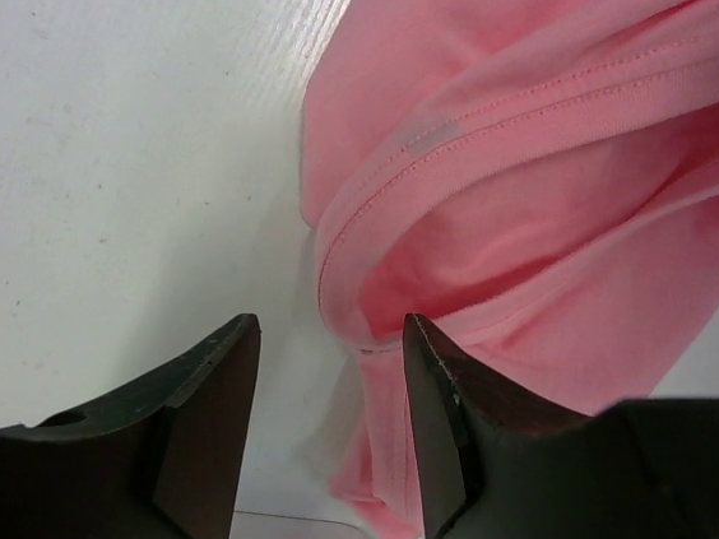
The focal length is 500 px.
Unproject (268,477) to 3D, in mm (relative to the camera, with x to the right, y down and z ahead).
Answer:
(-42, 95, 227)

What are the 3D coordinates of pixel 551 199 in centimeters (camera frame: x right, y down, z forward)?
(6.6, -2.4, 17.4)

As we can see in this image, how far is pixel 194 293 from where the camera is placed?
20.0cm

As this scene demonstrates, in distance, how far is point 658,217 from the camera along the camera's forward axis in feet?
0.569

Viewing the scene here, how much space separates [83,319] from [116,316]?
1.3 centimetres

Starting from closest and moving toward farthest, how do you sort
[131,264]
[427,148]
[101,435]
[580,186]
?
[101,435]
[427,148]
[580,186]
[131,264]

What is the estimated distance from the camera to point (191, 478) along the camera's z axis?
3.44 inches

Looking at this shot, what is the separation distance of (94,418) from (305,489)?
0.577 feet

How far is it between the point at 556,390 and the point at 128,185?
179 mm

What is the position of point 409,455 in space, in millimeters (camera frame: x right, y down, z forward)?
(19, 73, 196)

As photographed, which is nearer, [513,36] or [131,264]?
[513,36]

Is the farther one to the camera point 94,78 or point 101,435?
point 94,78

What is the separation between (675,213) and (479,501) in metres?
0.151

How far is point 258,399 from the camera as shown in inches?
8.47

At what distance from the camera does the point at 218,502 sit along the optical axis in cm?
10.4

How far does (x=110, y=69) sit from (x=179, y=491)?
154mm

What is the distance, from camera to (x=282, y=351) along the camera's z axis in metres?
0.209

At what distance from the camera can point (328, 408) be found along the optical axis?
21.9 centimetres

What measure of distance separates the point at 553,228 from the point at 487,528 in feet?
0.432

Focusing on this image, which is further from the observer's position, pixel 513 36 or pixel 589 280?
pixel 589 280

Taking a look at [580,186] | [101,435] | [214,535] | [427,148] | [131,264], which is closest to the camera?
[101,435]

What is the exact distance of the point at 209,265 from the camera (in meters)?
0.197

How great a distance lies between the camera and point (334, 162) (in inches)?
6.81
